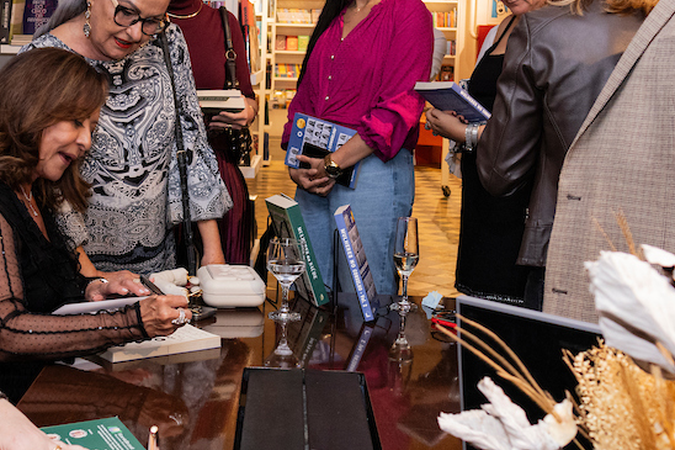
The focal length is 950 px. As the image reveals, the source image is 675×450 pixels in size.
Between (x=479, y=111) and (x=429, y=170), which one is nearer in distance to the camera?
(x=479, y=111)

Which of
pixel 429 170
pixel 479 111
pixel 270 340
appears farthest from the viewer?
pixel 429 170

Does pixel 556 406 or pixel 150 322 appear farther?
pixel 150 322

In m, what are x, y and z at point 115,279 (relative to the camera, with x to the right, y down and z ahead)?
(-0.52, 0.13, 2.16)

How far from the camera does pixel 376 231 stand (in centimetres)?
329

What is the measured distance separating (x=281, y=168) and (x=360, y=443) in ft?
37.4

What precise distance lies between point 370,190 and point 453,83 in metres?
0.52

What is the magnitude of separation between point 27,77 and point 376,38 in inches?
60.5

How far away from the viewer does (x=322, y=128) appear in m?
3.28

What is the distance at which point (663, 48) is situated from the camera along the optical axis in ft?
5.05

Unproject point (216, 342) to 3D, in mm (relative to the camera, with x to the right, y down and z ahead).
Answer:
(-252, 241, 1955)

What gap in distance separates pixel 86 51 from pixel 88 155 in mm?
322

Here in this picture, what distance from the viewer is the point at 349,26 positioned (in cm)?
343

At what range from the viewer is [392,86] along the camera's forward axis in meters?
3.28

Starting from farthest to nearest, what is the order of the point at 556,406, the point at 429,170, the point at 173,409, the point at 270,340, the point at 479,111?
the point at 429,170, the point at 479,111, the point at 270,340, the point at 173,409, the point at 556,406

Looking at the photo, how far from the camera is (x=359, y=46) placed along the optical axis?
334 cm

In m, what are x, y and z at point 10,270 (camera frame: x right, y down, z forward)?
(-0.66, 0.09, 1.85)

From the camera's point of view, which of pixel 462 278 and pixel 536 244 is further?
pixel 462 278

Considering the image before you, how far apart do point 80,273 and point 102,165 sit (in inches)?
13.8

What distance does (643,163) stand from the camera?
5.20ft

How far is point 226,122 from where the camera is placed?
3475 mm

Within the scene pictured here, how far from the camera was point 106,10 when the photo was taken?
253cm

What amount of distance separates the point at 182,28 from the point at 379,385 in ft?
7.06
